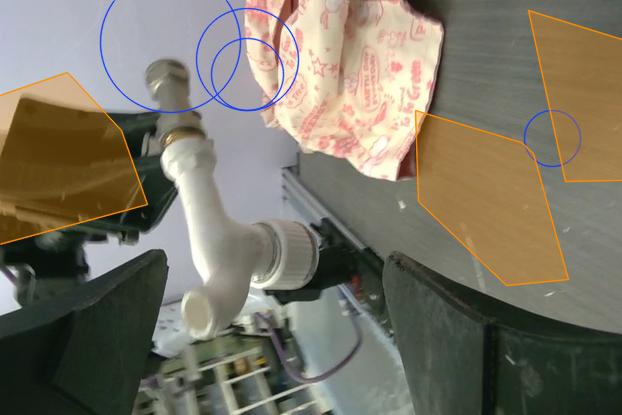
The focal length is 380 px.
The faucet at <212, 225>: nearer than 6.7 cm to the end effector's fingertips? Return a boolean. true
